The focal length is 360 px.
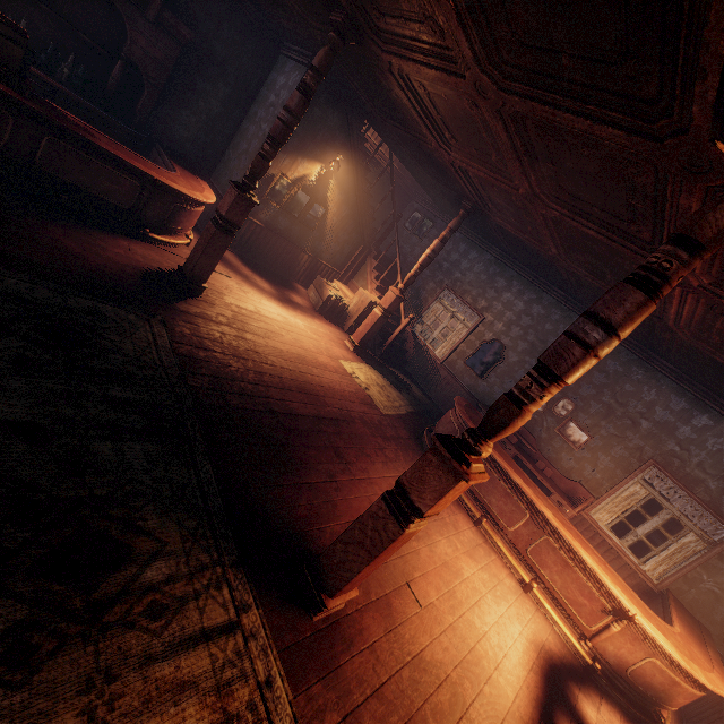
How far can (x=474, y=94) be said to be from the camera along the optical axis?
3.56 m

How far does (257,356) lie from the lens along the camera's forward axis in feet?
17.0

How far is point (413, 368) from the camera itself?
400 inches

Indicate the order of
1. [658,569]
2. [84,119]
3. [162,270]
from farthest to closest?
[658,569] → [84,119] → [162,270]

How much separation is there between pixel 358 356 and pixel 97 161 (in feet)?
18.0

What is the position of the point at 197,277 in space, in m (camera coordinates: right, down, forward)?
(-2.39, -1.22, 5.26)

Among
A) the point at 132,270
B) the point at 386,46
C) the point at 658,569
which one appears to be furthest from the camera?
the point at 658,569

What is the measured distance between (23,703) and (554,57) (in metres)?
4.46

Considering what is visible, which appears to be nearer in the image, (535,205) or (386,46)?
(386,46)

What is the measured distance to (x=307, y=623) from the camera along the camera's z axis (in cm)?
262

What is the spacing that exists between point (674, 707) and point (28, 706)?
6.62m

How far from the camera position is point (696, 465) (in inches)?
251

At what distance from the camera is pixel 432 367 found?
981 centimetres

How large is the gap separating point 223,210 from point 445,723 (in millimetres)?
5798

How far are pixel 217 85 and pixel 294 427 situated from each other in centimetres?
711

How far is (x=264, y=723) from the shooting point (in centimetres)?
199

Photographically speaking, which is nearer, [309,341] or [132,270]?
[132,270]

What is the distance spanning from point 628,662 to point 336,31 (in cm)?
828

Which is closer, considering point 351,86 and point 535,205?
point 535,205

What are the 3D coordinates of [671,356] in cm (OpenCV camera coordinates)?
(540, -9, 632)

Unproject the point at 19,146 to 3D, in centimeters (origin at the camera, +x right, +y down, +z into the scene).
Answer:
(-409, -257, 432)

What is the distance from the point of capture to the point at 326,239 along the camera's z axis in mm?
9281

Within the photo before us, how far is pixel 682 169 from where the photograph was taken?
242 centimetres
